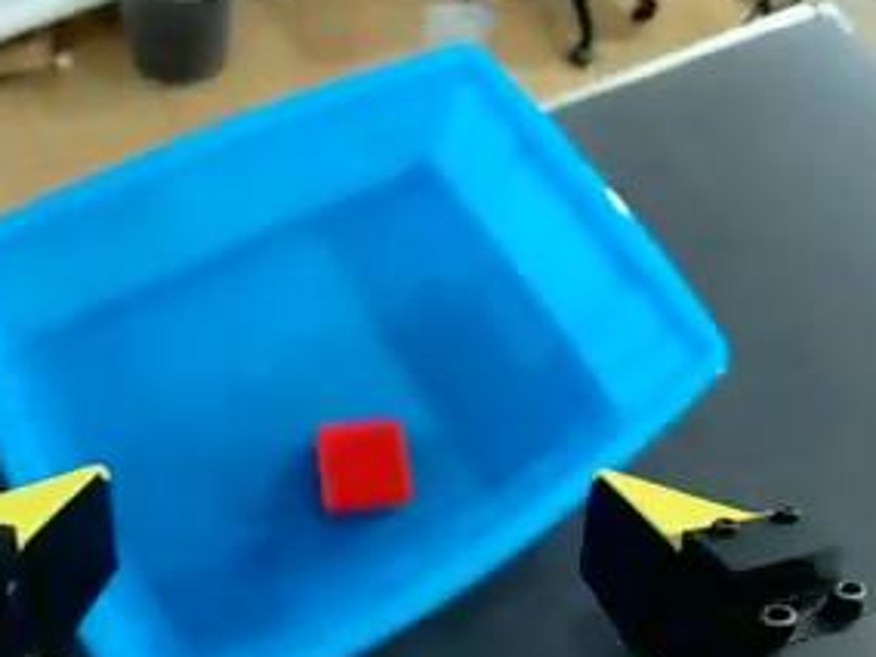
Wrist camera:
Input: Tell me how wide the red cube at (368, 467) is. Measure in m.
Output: 0.033 meters
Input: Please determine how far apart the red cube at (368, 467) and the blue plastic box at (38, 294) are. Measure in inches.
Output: 5.3 inches
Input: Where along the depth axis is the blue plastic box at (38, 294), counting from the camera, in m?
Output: 0.224 meters
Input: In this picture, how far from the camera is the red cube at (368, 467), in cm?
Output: 21.3 centimeters
